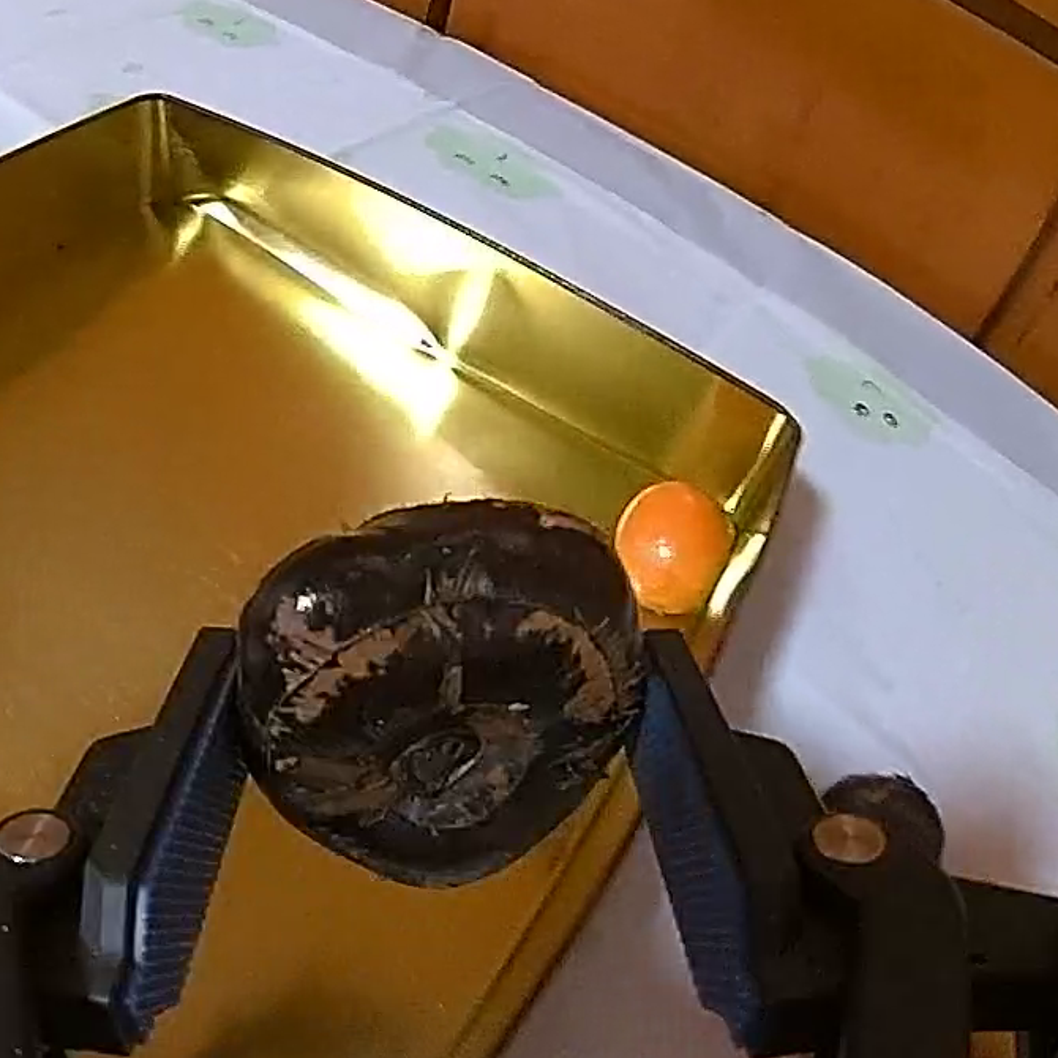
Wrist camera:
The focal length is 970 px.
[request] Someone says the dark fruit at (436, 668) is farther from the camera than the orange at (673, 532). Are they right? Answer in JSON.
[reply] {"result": "no"}
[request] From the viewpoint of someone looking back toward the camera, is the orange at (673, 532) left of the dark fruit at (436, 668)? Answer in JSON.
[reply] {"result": "yes"}
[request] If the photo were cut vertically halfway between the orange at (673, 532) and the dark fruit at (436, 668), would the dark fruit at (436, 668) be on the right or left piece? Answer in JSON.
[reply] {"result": "left"}
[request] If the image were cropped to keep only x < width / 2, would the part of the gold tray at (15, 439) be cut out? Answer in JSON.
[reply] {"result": "no"}
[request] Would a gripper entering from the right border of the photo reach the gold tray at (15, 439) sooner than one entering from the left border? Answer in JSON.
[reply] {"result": "no"}
